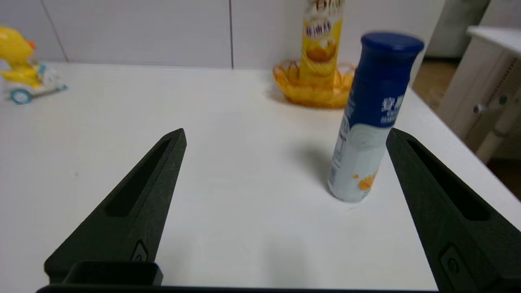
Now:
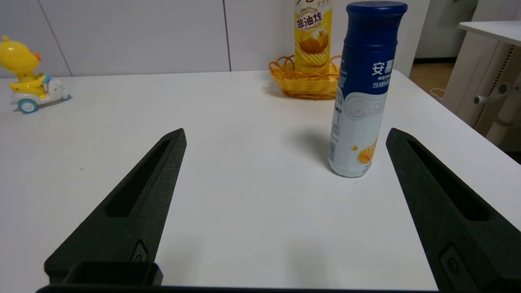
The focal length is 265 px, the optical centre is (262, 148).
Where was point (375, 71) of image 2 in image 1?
[384, 106]
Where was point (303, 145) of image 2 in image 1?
[303, 160]
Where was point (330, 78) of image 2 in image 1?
[334, 89]
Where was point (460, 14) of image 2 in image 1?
[468, 13]
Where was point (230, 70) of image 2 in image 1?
[232, 67]
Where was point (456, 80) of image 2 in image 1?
[457, 85]
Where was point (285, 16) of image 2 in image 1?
[292, 17]
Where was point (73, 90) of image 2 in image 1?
[68, 80]
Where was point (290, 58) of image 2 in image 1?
[294, 63]
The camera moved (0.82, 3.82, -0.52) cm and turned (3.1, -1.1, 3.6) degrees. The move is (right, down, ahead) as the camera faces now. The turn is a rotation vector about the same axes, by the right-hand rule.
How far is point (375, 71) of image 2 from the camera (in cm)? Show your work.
Match in image 1: (384, 106)
Lens distortion: small
Corrected for the turn = (384, 106) rotated by (-3.1, 1.1, -3.6) degrees = (387, 113)
Parallax in y = 113 - 71 = 42 px
Pixels from centre = 113 - 148 = -35 px
Depth = (focal length * move down - pixels from centre * move ahead) / parallax = (265 * 3.82 - (-35) * (-0.52)) / 42 = (1012.3 - 18.2) / 42 = 994.1 / 42 = 23.7 cm
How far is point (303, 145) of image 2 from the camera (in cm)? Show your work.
Match in image 1: (303, 160)
Lens distortion: small
Corrected for the turn = (303, 160) rotated by (-3.1, 1.1, -3.6) degrees = (310, 172)
Parallax in y = 172 - 145 = 27 px
Pixels from centre = 172 - 148 = 24 px
Depth = (focal length * move down - pixels from centre * move ahead) / parallax = (265 * 3.82 - 24 * (-0.52)) / 27 = (1012.3 - (-12.48)) / 27 = 1024.78 / 27 = 38.0 cm
